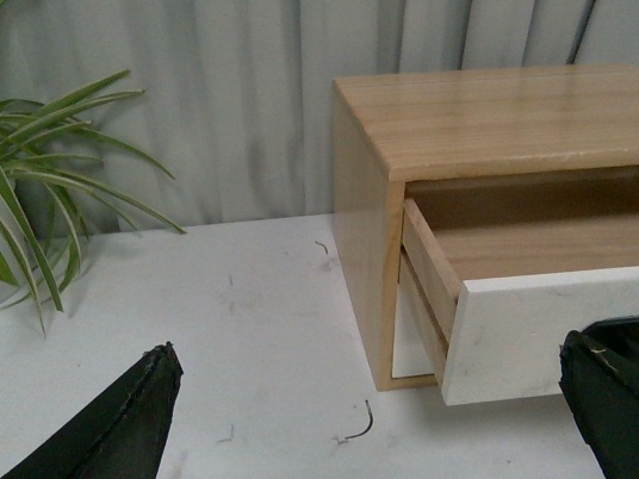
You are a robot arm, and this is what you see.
Length of the straight line joining the spot at (x=13, y=97) and the spot at (x=270, y=50)?
(1) 11 inches
(2) 6 inches
(3) 3 inches
1
Please tell me the depth of the spot at (x=79, y=18) as seen from the camera.
(1) 19 inches
(2) 13 inches
1
Report the depth difference of the spot at (x=501, y=285) with respect to the spot at (x=161, y=406).
(1) 5 inches
(2) 9 inches
(3) 16 inches
1
When you look at this picture and think about how far things are from the camera, which would you say is nearer, the spot at (x=13, y=97) or the spot at (x=86, y=213)?
(1) the spot at (x=13, y=97)
(2) the spot at (x=86, y=213)
1
At what distance from the camera does the spot at (x=270, y=50) appear?
(1) 36 inches
(2) 21 inches
(3) 62 inches
(4) 12 inches
2
Where along the depth axis is the spot at (x=142, y=280), counting from the camera?
(1) 22 inches
(2) 12 inches
1
Based on this photo, what's the distance between the spot at (x=79, y=18) and the spot at (x=161, y=406)?
(1) 21 inches
(2) 13 inches
1
